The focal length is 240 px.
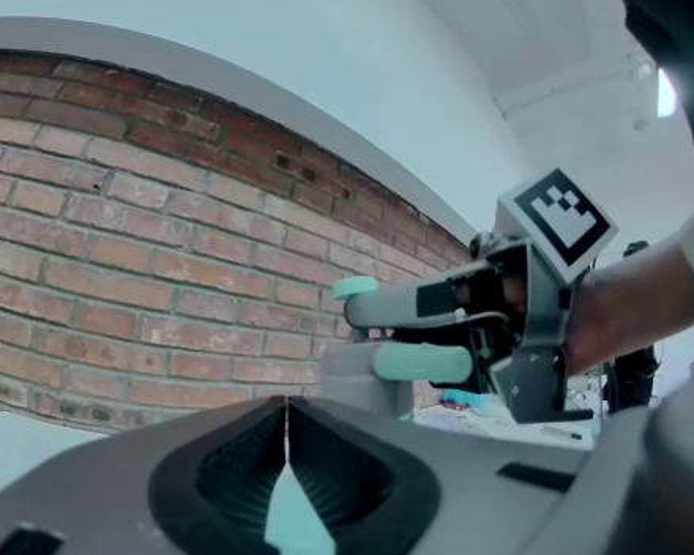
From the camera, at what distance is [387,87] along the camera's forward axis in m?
0.560

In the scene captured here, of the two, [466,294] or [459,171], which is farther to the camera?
[459,171]

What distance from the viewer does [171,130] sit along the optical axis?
0.338 metres

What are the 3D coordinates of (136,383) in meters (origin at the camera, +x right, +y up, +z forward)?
(-0.354, -0.190, 0.287)

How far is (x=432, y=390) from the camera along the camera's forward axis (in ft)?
2.974

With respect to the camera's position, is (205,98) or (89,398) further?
(205,98)

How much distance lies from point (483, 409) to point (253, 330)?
99.4 centimetres

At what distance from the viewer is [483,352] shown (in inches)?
6.21

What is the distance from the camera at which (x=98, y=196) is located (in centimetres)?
25.5

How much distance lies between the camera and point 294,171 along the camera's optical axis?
1.710 ft

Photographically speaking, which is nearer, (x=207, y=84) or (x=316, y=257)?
(x=207, y=84)

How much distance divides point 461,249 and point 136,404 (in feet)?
4.041

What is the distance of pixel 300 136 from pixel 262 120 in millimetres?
102

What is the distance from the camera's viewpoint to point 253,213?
17.81 inches

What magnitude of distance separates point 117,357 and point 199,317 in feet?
0.539

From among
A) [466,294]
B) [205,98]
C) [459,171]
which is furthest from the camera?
[459,171]

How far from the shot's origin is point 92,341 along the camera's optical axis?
0.797ft

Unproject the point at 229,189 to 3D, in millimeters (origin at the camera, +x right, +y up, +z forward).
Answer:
(-228, 179, 419)

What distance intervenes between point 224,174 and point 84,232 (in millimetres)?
287

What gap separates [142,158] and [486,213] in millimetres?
1141

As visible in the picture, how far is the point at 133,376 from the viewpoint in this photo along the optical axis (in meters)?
0.285

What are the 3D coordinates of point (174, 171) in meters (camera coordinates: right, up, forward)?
(-0.312, 0.206, 0.346)

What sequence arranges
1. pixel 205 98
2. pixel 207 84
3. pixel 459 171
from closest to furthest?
1. pixel 207 84
2. pixel 205 98
3. pixel 459 171
